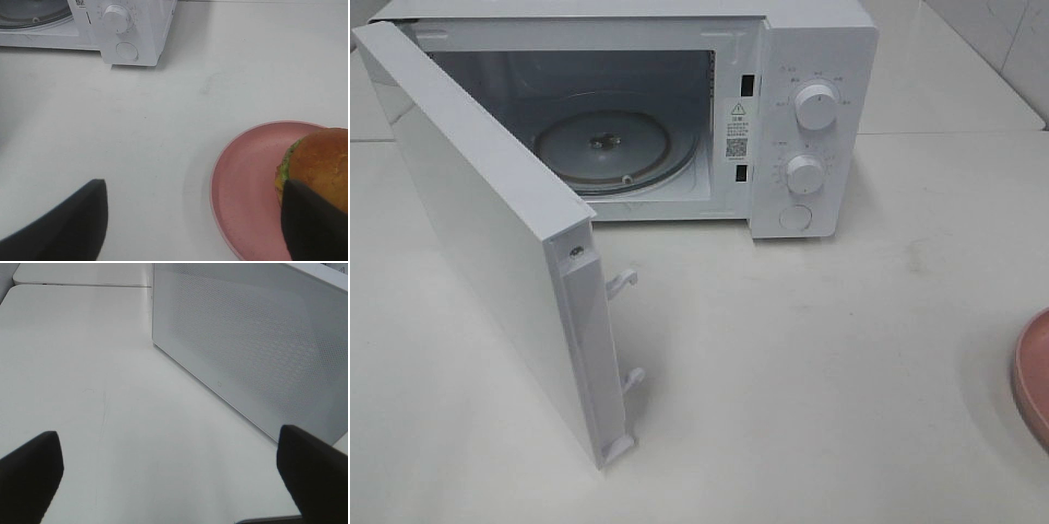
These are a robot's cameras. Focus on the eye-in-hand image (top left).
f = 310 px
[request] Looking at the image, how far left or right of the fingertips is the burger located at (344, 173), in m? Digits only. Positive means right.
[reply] 0.133
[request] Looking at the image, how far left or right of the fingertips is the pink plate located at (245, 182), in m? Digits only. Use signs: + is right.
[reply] 0.065
